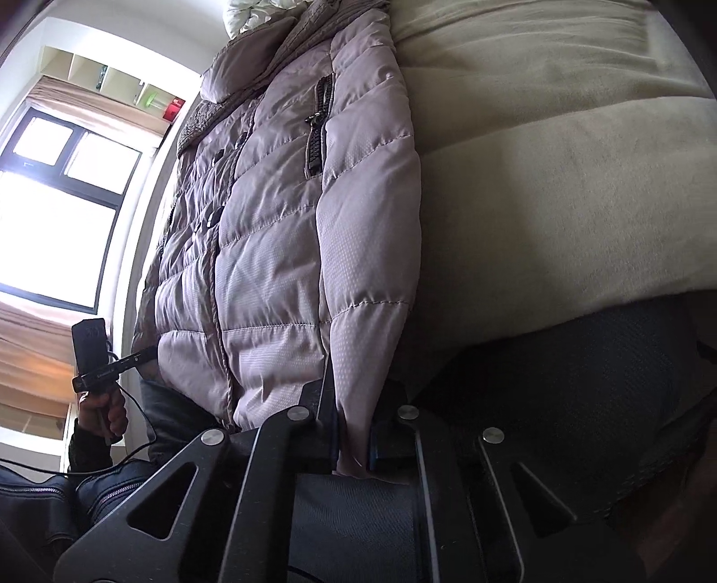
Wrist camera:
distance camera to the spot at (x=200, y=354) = 9.1 in.
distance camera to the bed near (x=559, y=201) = 3.9 in.
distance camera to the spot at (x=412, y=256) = 3.9 in.
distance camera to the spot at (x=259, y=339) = 7.1 in.
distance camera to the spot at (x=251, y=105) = 12.1 in.
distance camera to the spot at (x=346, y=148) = 5.1 in.
